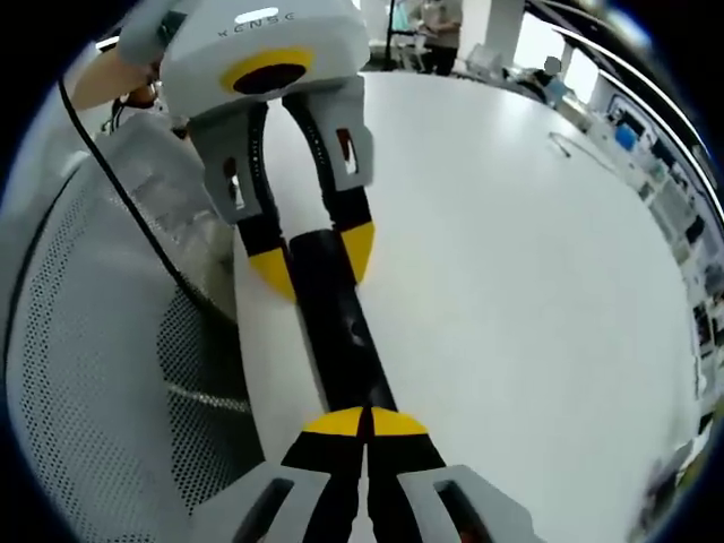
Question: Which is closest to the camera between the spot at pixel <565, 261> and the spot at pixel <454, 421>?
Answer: Between the spot at pixel <565, 261> and the spot at pixel <454, 421>, the one more in the foreground is the spot at pixel <454, 421>.

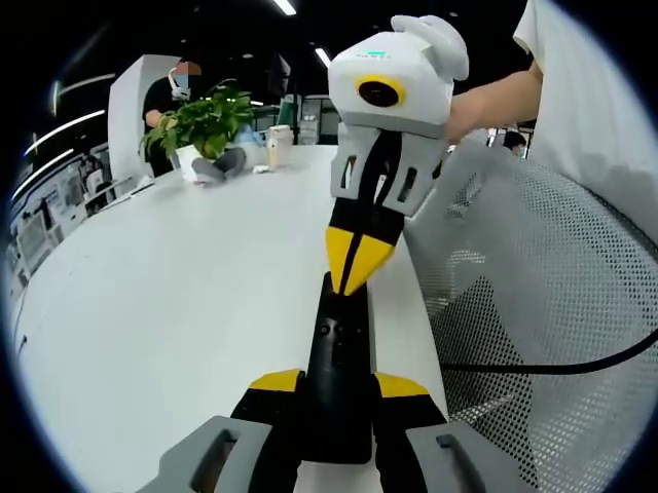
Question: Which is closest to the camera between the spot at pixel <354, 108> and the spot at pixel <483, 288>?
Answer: Between the spot at pixel <354, 108> and the spot at pixel <483, 288>, the one more in the foreground is the spot at pixel <354, 108>.

